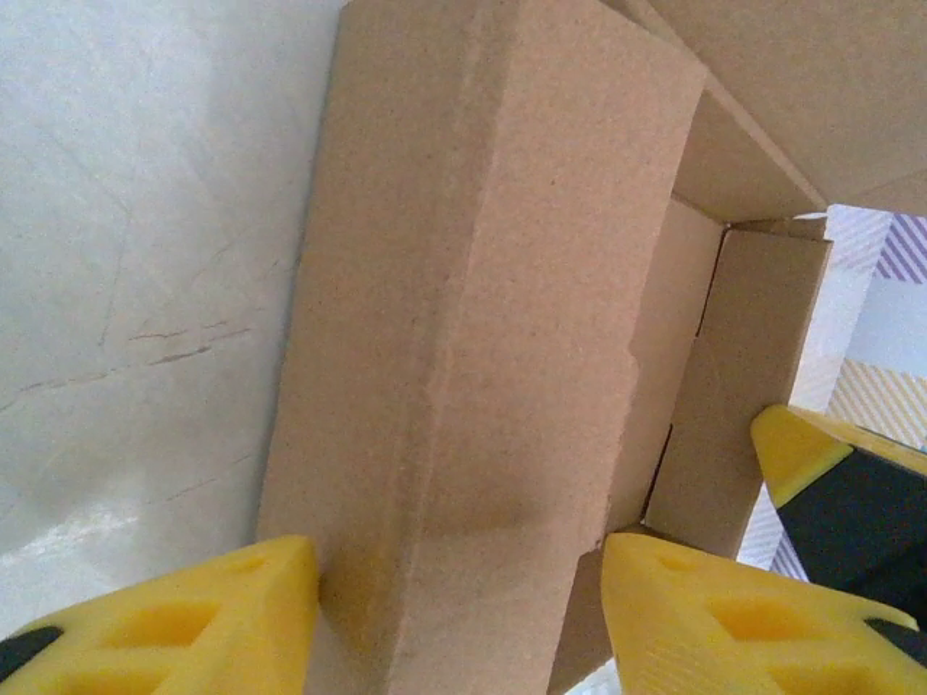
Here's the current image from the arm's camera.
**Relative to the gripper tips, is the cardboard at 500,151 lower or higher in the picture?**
Higher

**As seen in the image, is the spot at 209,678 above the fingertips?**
No

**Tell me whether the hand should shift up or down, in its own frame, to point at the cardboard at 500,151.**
Up

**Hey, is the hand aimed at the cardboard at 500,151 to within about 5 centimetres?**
No

